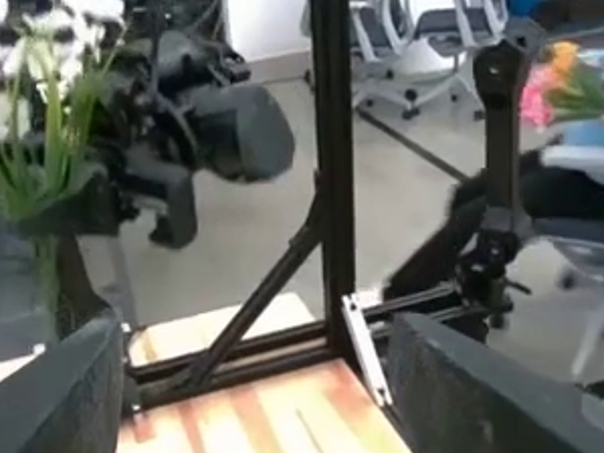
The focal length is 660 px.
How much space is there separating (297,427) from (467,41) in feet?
13.099

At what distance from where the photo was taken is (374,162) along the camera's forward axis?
12.724 ft

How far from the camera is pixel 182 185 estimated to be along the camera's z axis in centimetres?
47.8

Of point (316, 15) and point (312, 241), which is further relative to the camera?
point (312, 241)

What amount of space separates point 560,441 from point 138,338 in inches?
39.93

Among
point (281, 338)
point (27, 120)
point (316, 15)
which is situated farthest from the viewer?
point (281, 338)

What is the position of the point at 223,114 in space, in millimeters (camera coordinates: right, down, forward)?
(-65, -91, 531)

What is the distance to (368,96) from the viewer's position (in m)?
4.669

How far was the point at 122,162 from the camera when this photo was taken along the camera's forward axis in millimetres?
493

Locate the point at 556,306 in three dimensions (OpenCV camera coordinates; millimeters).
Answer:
(946, 303, 2638)

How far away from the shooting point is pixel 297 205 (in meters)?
3.389

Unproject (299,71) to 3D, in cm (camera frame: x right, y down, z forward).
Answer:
(-3.4, -124.5, 534.9)

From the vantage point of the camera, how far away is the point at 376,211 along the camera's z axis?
3.353 meters

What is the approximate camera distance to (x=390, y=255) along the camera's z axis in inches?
116.99

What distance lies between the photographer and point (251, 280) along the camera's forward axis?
2783 mm

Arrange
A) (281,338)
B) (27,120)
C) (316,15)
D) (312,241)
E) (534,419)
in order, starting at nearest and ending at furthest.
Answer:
(534,419), (27,120), (316,15), (312,241), (281,338)

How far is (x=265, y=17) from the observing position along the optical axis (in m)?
5.065

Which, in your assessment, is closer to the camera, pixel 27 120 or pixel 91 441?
pixel 91 441

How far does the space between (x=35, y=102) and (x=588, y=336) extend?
7.597 ft

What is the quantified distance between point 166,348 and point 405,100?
382.0 centimetres

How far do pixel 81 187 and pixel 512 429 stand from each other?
443 millimetres

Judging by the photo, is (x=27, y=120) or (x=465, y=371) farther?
(x=27, y=120)

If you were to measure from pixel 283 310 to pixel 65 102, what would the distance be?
26.53 inches
